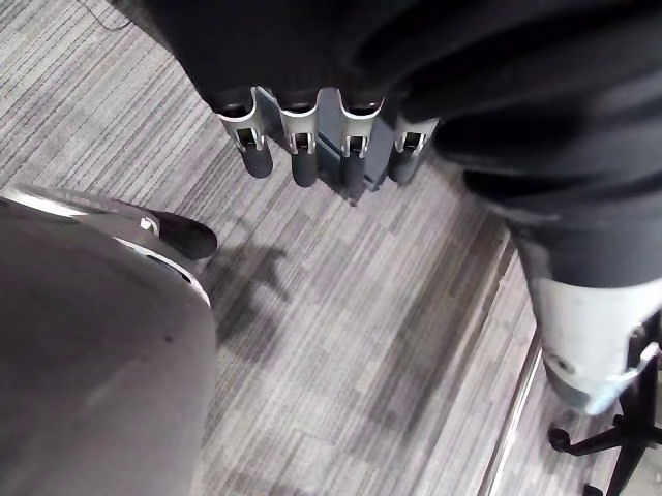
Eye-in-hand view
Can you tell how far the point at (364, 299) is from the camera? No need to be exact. Approx. 66 cm.
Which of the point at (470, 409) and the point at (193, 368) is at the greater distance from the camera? The point at (470, 409).
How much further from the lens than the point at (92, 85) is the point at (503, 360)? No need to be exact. Approx. 33 cm.
